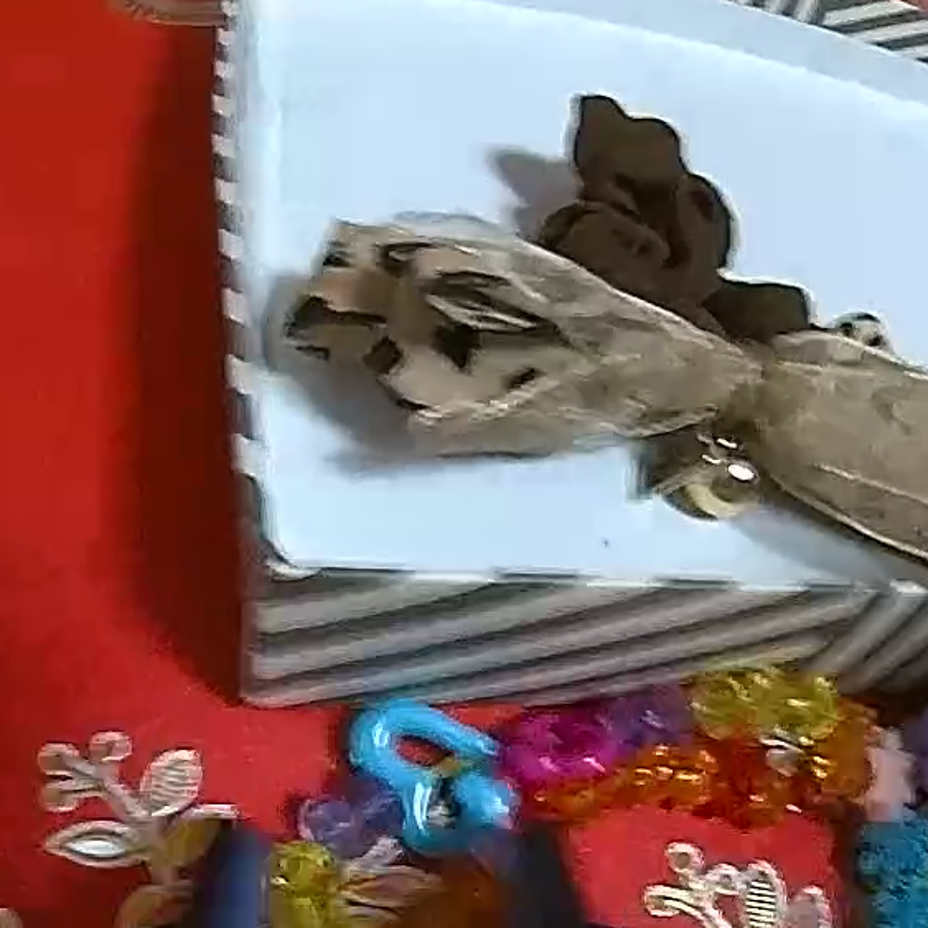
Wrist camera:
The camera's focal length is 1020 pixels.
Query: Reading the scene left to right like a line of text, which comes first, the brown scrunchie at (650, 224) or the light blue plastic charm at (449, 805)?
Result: The light blue plastic charm.
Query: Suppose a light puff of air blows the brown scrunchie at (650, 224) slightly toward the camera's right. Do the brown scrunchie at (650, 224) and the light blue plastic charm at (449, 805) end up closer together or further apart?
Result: Further apart.
